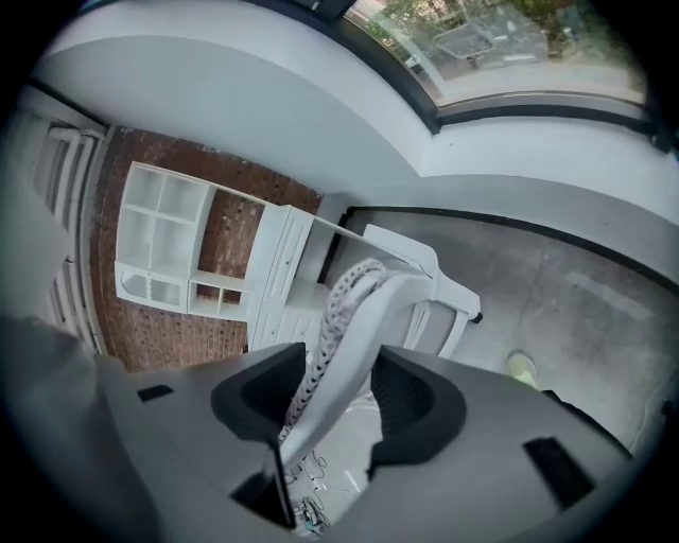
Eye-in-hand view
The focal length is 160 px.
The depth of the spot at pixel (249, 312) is 113.5 cm.
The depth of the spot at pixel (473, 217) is 66.6 cm.
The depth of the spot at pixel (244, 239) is 128.0 cm.
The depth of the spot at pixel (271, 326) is 96.6 cm.
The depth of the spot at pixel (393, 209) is 112.4 cm.
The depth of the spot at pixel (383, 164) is 62.5 cm.
